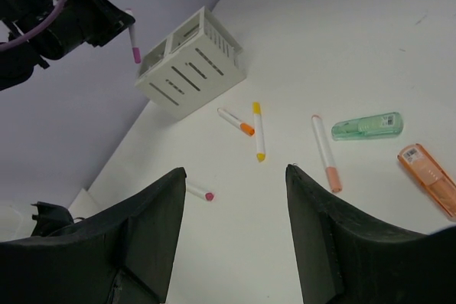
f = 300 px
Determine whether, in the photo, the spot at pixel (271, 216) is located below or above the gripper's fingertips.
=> In the photo, the spot at pixel (271, 216) is below the gripper's fingertips.
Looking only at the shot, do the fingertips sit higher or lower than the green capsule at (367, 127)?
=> The fingertips are lower in the shot.
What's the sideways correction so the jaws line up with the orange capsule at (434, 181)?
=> About 7.3 inches to the right.
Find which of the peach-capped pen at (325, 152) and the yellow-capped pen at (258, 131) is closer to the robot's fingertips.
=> The peach-capped pen is the nearer one.
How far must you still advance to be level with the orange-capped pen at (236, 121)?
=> 11.0 inches forward.
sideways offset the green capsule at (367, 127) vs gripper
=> 6.0 inches to the right to line up with the green capsule at (367, 127).
